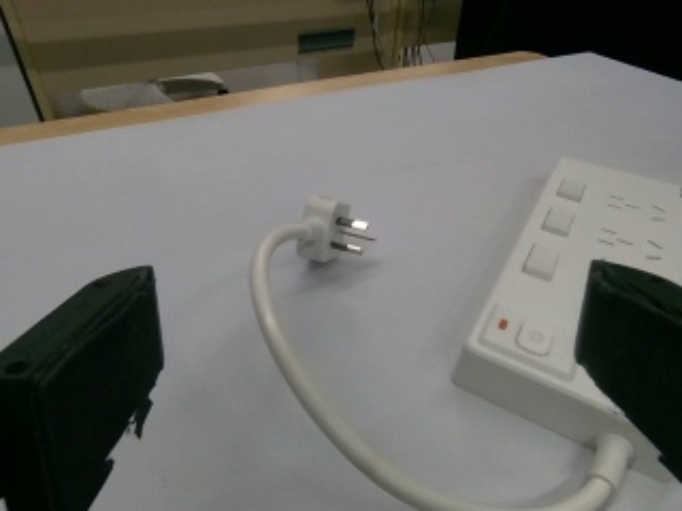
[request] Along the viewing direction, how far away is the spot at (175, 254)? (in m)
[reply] It's roughly 0.270 metres from the lens.
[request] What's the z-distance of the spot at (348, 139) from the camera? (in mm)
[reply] The depth is 403 millimetres.
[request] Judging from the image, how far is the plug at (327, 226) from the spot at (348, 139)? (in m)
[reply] Somewhere around 0.183 metres.
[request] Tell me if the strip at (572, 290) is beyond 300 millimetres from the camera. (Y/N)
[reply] N
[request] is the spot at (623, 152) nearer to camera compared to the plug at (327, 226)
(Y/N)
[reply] N
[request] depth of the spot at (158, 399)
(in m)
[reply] Roughly 0.195 metres from the viewpoint.
